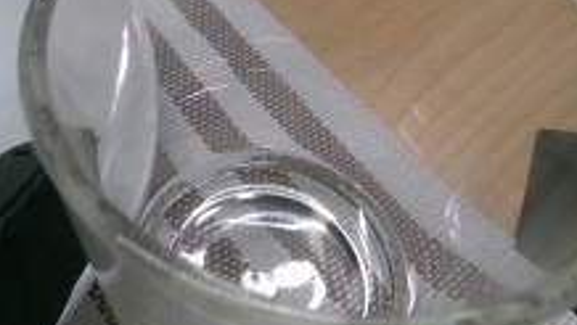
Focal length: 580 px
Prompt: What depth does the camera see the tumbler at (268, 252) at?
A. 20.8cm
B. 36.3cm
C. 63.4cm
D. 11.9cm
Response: D. 11.9cm

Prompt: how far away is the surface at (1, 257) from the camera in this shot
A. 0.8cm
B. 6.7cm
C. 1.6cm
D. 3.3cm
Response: B. 6.7cm

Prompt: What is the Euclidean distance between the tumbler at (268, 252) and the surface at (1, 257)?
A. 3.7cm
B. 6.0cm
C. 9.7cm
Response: B. 6.0cm

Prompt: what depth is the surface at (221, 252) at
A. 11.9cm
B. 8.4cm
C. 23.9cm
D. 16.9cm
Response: A. 11.9cm

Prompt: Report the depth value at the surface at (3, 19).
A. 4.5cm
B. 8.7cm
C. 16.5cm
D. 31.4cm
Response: C. 16.5cm

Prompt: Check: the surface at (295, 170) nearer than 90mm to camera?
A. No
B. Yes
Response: A. No

